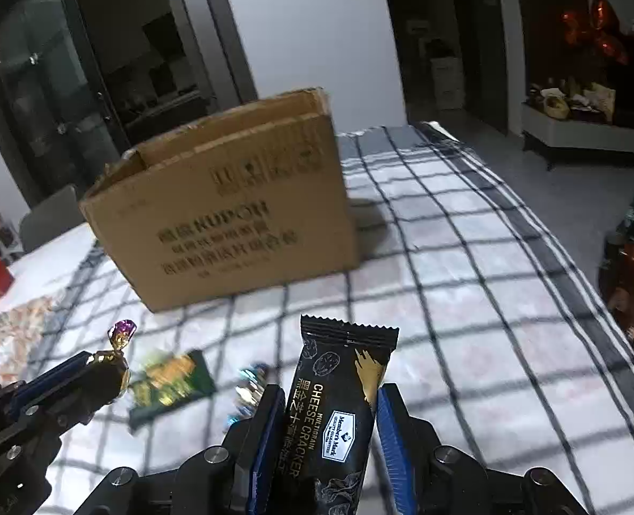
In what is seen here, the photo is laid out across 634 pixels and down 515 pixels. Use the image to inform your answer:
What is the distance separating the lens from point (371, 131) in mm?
634

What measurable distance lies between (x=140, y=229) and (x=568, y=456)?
14.68 inches

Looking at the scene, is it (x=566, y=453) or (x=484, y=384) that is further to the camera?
(x=484, y=384)

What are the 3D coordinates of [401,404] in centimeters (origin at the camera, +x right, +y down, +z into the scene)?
(2.8, 4.8, 9.7)

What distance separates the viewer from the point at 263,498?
68 millimetres

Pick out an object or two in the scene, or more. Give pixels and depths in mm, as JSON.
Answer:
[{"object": "black cheese cracker packet", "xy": [342, 391], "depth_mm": 114}, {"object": "blue-wrapped candy", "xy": [248, 380], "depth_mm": 236}]

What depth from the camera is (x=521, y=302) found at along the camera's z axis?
9.27 inches

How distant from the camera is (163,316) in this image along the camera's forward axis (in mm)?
331

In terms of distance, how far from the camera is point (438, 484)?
0.063 metres

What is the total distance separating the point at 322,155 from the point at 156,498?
228 millimetres

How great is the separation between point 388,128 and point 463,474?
2.179 feet

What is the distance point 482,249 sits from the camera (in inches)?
11.61

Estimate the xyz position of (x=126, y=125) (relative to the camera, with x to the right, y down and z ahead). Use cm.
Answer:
(-207.0, -152.2, 296.3)

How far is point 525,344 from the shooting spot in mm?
205

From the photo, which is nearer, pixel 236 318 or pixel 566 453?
pixel 566 453

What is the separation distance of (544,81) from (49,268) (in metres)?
2.851

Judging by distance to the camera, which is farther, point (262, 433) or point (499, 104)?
point (499, 104)

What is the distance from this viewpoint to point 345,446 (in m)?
0.100
